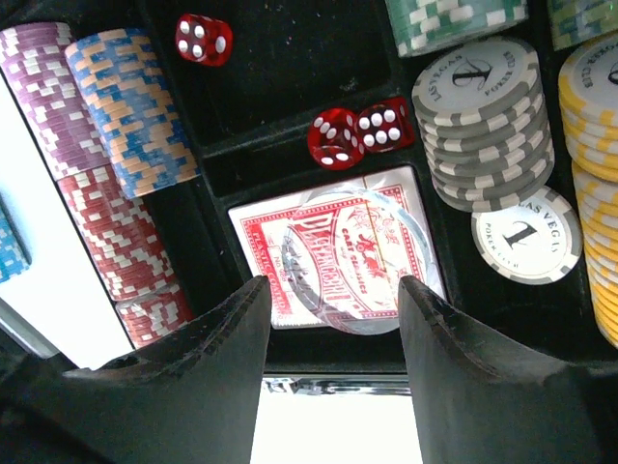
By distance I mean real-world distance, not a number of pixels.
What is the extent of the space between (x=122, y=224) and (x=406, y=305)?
15.3 centimetres

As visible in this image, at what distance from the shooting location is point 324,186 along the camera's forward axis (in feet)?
0.565

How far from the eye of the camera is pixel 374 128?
15.2cm

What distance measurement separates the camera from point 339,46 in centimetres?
16.7

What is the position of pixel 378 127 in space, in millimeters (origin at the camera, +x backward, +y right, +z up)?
(-151, 25, 38)

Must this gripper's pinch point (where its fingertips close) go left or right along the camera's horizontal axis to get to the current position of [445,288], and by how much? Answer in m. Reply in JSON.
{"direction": "right", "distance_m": 0.046}

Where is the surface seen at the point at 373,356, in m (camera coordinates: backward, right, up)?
(-0.176, 0.028, -0.053)

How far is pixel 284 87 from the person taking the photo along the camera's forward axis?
0.603 feet

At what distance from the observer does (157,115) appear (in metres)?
0.185

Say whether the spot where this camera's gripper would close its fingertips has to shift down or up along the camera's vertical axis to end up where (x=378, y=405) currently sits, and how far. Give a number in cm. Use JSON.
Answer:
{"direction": "down", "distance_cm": 8.1}

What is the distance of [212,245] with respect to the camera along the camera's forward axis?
235 mm

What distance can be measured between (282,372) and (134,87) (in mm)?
143

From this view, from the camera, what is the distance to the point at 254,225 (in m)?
0.195

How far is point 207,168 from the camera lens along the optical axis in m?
0.196

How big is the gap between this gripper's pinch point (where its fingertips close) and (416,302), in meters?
0.043

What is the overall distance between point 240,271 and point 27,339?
11.78 inches

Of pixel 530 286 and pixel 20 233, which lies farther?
pixel 20 233

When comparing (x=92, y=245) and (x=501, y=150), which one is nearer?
(x=501, y=150)

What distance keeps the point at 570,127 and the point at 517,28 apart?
36 mm

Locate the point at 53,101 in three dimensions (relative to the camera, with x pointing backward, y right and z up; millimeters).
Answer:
(-199, -118, 61)

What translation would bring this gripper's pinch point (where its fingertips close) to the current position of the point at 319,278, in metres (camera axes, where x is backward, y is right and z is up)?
(-0.036, -0.004, -0.003)

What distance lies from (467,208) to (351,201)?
0.159 ft

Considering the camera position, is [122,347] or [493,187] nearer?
[493,187]

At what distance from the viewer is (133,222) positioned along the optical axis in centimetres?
21.7

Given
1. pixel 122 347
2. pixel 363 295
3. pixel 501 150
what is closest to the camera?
pixel 501 150

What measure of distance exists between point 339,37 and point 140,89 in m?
0.087

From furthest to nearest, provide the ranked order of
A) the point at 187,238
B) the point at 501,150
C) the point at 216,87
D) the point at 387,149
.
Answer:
the point at 187,238 → the point at 216,87 → the point at 387,149 → the point at 501,150
